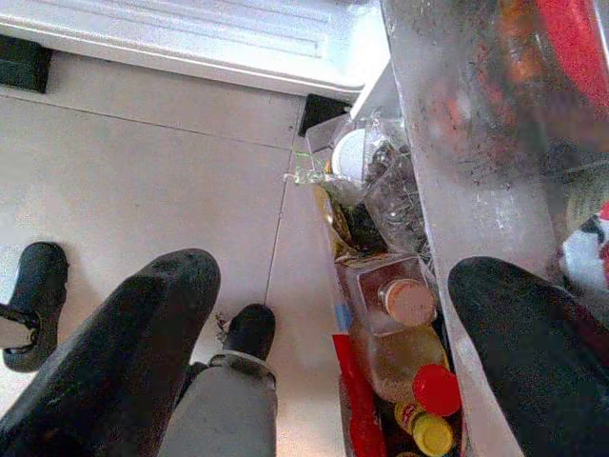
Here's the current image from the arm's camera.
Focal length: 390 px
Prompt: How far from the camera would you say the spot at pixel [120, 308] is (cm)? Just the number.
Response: 6.8

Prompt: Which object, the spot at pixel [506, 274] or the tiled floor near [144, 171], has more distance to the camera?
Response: tiled floor near [144, 171]

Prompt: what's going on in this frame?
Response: Two dark gripper fingers reach in from the bottom of a downward view, with bottles and packages in what look like fridge door shelves on the right and a pale tiled floor with someone's dark shoes on the left.

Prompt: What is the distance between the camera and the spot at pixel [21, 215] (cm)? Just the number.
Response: 61.2

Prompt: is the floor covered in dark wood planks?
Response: No, it's light-coloured tile.

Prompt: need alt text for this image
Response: A gripper's view down over shelves of bottles and packages above a tiled floor.

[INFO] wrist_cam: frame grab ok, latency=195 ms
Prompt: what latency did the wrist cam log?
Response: The wrist cam logged a latency of 195 ms.

